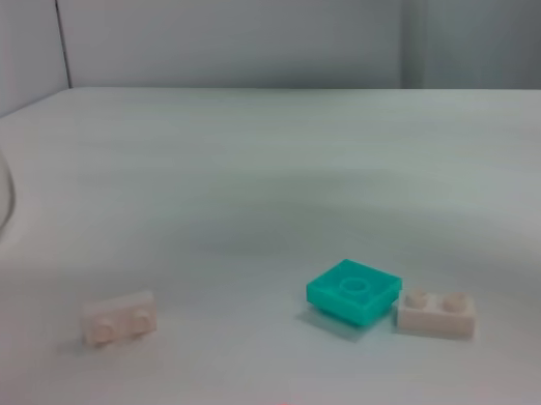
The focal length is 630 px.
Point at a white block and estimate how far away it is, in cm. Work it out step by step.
Pixel: (435, 313)
Edge pixels: (434, 336), (437, 294)
Apparent size = sqrt((437 - 434)^2 + (336 - 294)^2) = 42 px
Real size ≈ 1.9 cm
Depth = focal length * real size / apparent size = 630 * 1.9 / 42 = 28.5 cm
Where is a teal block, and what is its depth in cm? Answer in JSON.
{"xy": [353, 290], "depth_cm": 28.7}
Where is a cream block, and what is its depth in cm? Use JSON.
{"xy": [118, 319], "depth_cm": 27.5}
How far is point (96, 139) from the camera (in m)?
0.566
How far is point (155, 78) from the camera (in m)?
0.757
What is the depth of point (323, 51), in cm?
71.2
